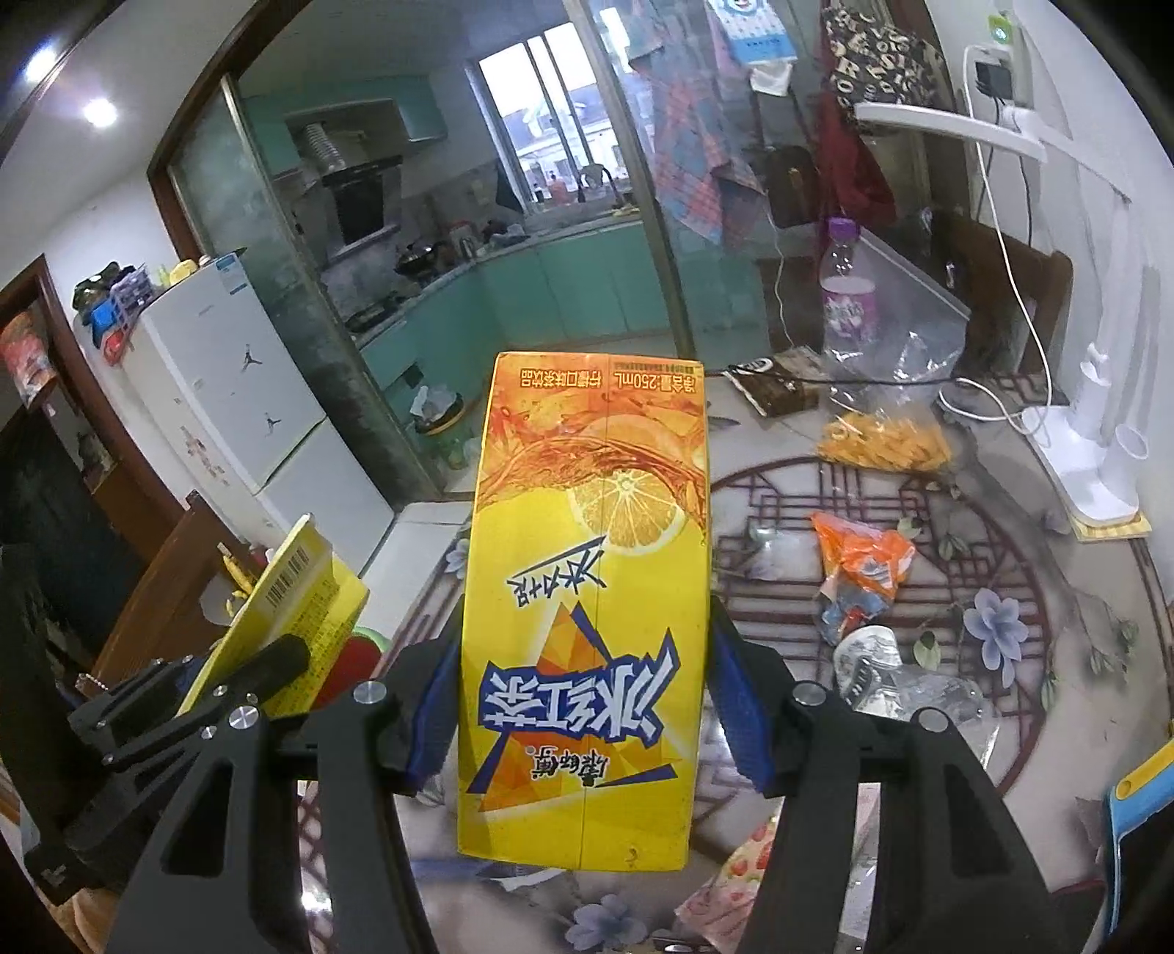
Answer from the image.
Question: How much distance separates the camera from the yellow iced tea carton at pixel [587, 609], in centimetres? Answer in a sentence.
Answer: The distance from the camera to the yellow iced tea carton at pixel [587, 609] is 9.7 cm.

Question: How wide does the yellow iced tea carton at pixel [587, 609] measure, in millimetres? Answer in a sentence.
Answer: In reality, the yellow iced tea carton at pixel [587, 609] is 55 mm wide.

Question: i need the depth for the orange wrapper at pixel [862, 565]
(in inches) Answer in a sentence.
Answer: The orange wrapper at pixel [862, 565] appears at a camera distance of 11.6 in.

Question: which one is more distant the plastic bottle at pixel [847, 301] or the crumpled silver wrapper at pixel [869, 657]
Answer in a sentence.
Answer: As for the plastic bottle at pixel [847, 301] and the crumpled silver wrapper at pixel [869, 657], the farther away is the plastic bottle.

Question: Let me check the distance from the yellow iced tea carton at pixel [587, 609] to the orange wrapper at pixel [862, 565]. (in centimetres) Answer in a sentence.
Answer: The Euclidean distance from the yellow iced tea carton at pixel [587, 609] to the orange wrapper at pixel [862, 565] measures 28.8 cm.

